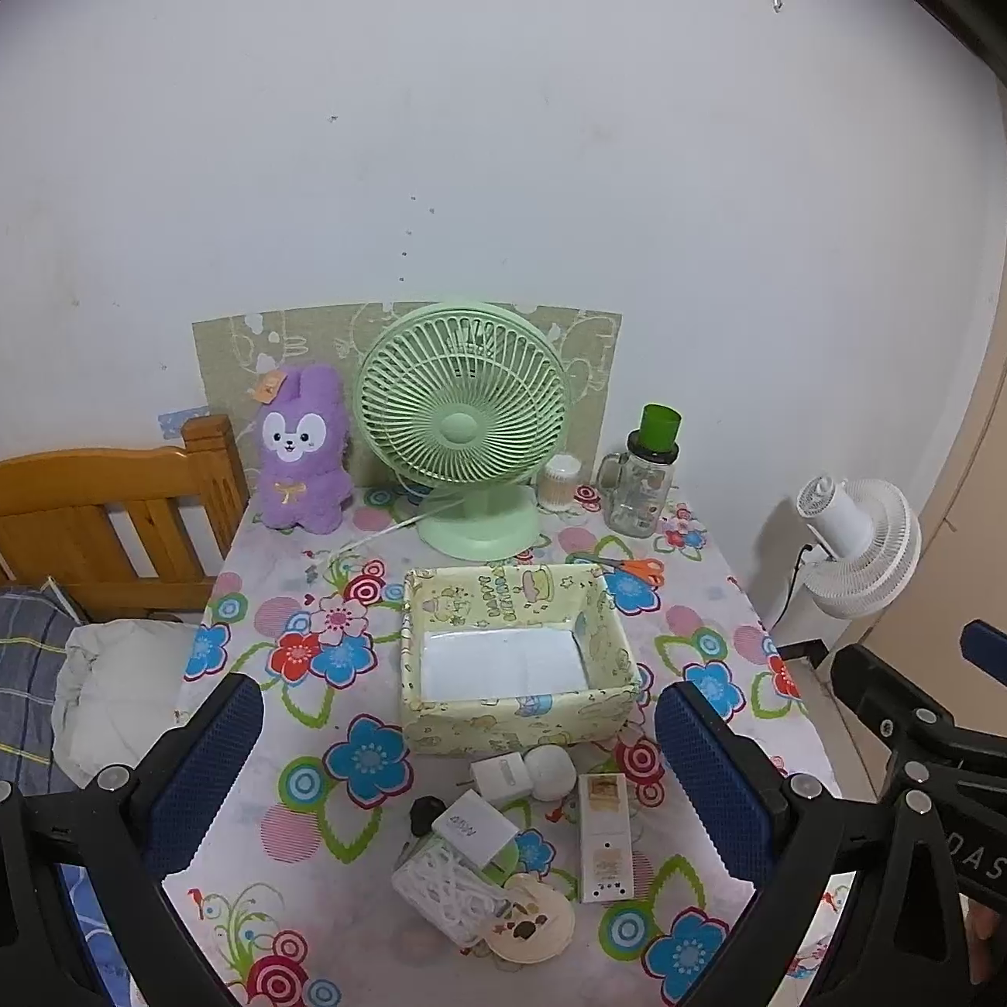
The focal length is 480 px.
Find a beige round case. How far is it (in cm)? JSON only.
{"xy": [531, 926], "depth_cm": 28.7}
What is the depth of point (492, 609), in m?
0.503
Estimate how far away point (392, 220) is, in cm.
49.4
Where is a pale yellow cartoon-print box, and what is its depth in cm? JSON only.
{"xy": [516, 715], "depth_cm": 36.6}
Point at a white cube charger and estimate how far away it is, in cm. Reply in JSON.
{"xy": [497, 778], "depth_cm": 38.2}
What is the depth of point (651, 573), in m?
0.614
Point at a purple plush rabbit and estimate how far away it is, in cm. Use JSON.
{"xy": [301, 451], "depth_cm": 59.7}
